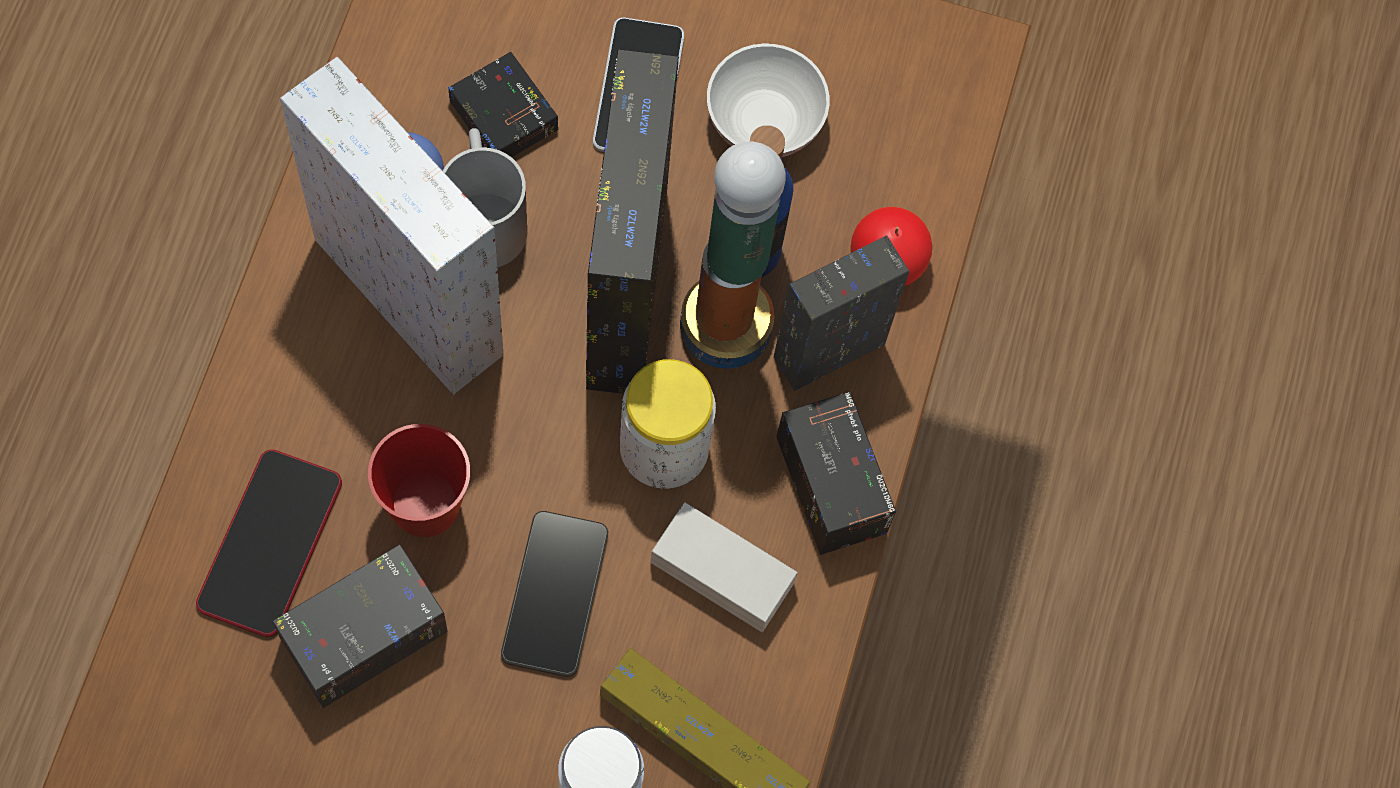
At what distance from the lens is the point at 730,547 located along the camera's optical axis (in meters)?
2.14

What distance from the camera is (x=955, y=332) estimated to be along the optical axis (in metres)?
3.17

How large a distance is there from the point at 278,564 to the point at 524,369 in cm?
28.4

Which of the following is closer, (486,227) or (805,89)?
(486,227)

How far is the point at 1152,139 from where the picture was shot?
3286 millimetres

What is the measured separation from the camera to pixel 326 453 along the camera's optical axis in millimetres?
2186

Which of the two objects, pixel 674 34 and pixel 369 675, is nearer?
pixel 369 675

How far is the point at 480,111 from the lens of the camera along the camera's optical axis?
7.466 feet

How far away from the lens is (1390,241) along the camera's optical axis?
3251mm

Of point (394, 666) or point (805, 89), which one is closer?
point (394, 666)

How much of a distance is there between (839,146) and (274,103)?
1168mm

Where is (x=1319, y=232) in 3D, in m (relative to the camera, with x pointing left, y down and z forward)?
(-0.827, -0.216, 3.251)

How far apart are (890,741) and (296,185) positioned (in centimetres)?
112.5

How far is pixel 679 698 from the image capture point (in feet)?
6.84

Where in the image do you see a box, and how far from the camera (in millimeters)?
(504,106), 2279 millimeters

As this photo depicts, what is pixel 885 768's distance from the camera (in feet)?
9.76

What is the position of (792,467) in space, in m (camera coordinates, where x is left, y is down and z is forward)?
(-0.083, 0.066, 2.179)

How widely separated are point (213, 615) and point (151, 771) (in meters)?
0.14
